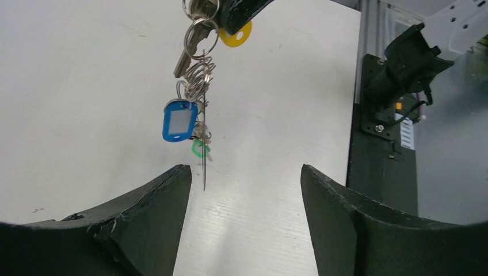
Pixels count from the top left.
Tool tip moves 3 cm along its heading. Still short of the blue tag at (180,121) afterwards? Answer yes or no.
yes
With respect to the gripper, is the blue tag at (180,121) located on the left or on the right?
Left, no doubt.
